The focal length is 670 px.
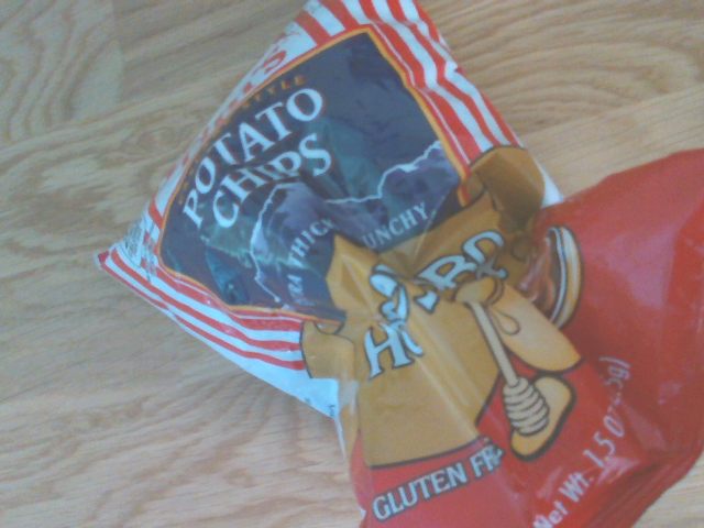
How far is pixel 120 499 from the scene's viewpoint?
0.731 ft

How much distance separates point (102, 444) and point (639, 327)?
17.6 centimetres

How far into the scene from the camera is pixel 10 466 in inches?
9.19

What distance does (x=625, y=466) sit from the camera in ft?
0.409

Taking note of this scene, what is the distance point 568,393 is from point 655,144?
10.1 cm

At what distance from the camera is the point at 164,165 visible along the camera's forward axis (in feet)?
0.751

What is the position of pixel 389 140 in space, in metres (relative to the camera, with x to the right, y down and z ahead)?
(0.009, -0.028, 0.157)

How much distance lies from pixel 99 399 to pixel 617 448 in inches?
6.69

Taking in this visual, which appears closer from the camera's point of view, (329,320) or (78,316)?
(329,320)

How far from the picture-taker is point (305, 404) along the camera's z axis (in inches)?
8.32

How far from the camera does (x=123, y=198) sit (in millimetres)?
231

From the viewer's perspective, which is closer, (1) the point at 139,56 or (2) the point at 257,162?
(2) the point at 257,162

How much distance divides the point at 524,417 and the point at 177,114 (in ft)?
0.527

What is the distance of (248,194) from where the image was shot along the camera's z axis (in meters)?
0.154

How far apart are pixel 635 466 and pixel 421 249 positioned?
0.063 metres

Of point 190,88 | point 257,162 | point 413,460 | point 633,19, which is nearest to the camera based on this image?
point 413,460

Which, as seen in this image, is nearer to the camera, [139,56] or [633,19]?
[633,19]

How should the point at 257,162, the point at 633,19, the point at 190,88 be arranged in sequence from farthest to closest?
the point at 190,88 → the point at 633,19 → the point at 257,162

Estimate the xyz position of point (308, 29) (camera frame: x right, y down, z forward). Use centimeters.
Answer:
(-1.1, -5.8, 16.9)

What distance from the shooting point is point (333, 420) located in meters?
0.208

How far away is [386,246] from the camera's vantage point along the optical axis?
0.154m

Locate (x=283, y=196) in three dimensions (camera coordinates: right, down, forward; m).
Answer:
(-0.016, -0.014, 0.150)

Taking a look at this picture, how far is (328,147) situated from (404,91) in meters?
0.023
